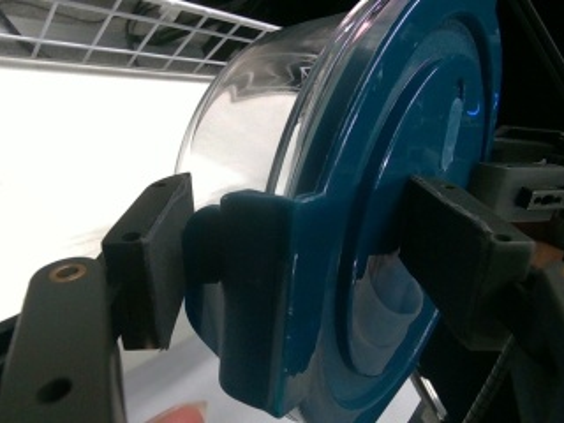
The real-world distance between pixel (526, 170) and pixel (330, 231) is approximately 11.5 cm.
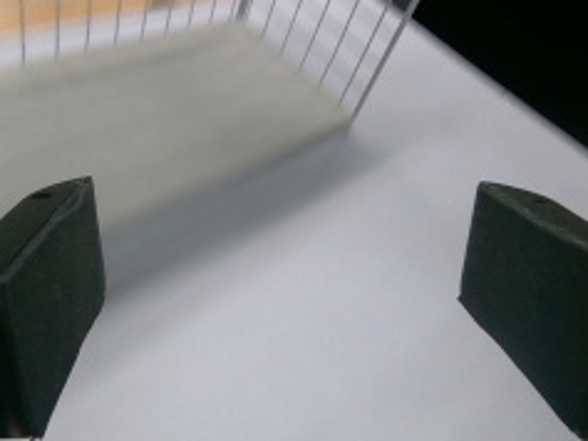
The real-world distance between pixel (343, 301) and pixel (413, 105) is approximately 26.1 cm.
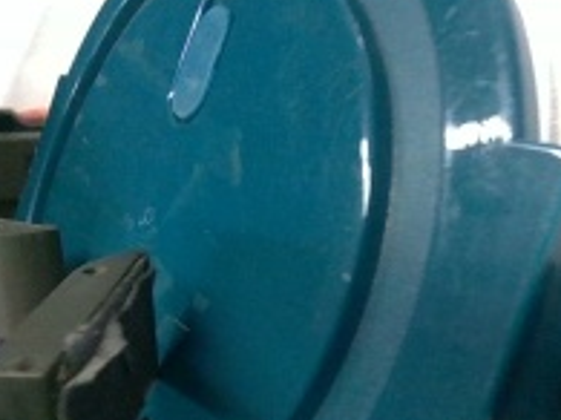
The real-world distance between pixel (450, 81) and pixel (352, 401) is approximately 3.9 cm.
